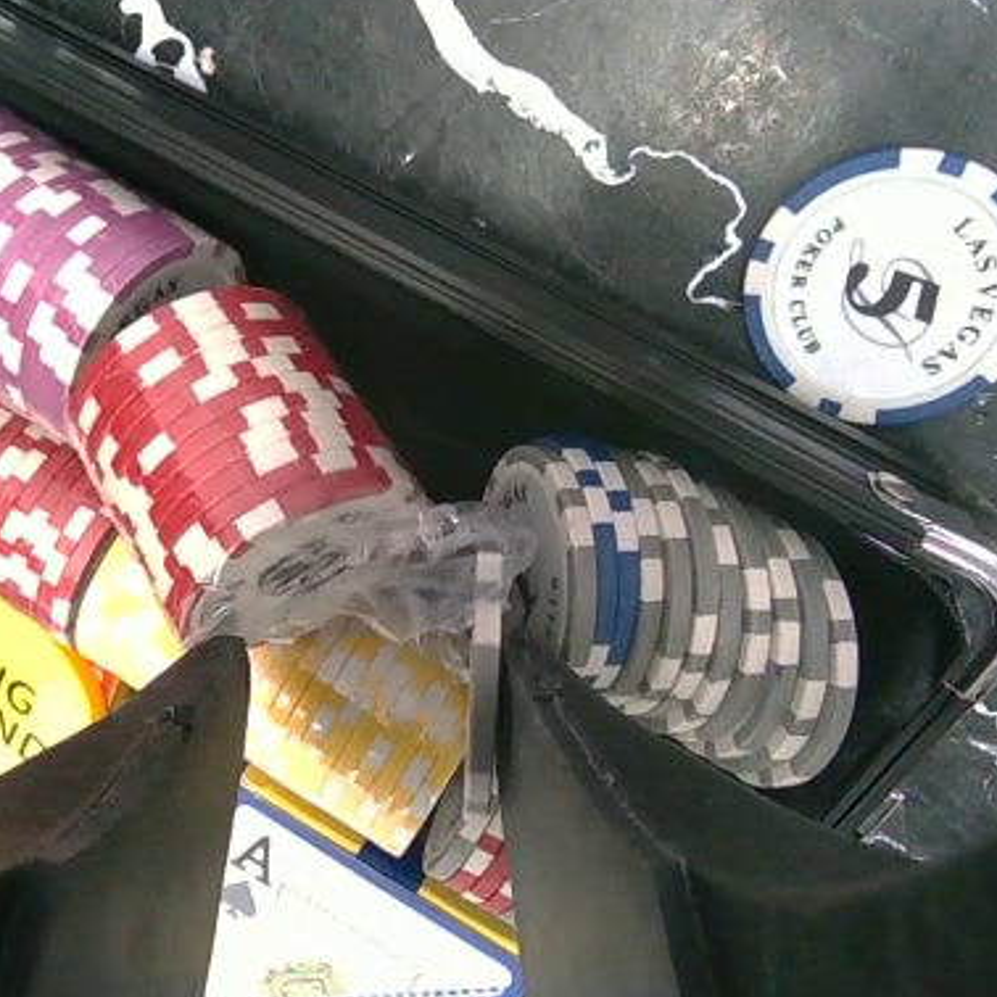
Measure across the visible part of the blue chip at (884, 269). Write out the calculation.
Actual size ≈ 4.0 cm
Edges: (826, 169), (962, 402)
Size in the image = sqrt((962 - 826)^2 + (402 - 169)^2) = 270 px
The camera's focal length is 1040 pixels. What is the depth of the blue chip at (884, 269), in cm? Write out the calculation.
Distance from the camera = focal length * actual size / size in the image = 1040 * 4.0 / 270 = 15.4 cm
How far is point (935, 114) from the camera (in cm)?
14.1
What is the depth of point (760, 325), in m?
0.158
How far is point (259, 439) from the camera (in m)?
0.138
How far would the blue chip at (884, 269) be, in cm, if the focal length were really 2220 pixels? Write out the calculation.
Distance from the camera = focal length * actual size / size in the image = 2220 * 4.0 / 270 = 32.9 cm
